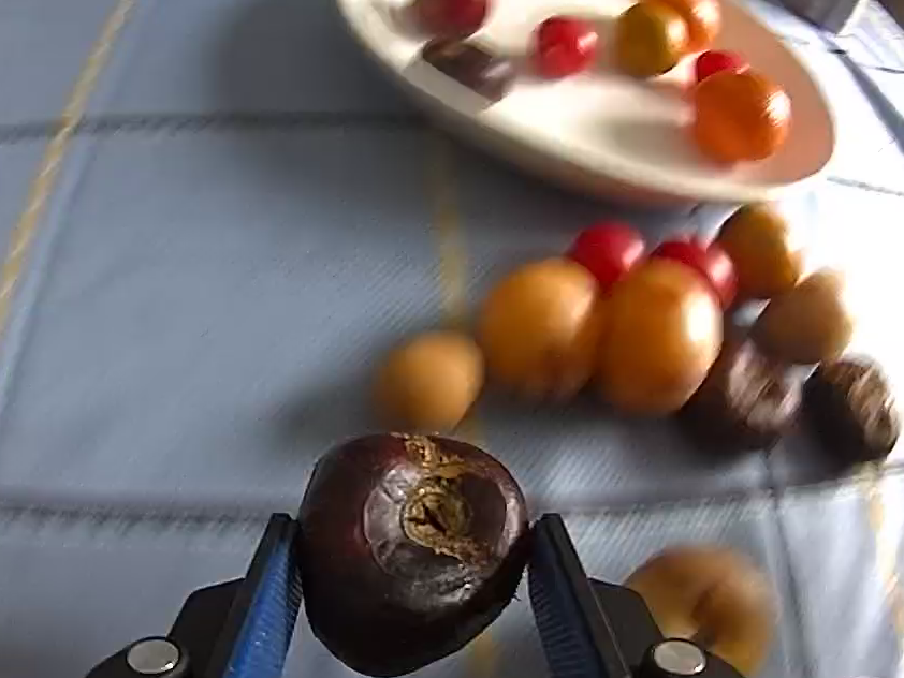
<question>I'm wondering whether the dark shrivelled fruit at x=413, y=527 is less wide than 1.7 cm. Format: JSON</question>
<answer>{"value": false}</answer>
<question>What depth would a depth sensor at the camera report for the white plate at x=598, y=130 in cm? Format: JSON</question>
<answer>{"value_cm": 26.6}</answer>
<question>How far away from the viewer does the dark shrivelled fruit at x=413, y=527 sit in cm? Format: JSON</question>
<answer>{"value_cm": 11.1}</answer>
